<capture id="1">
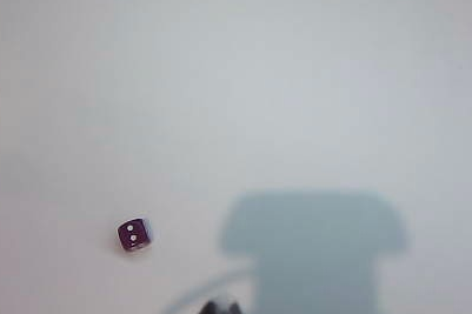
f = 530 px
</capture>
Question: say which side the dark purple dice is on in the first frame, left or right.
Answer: Left

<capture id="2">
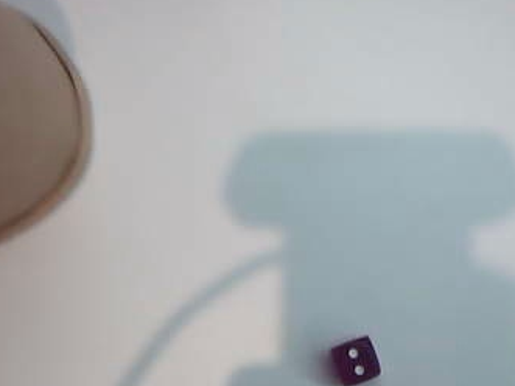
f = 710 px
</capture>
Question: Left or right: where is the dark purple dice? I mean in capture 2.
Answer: Right

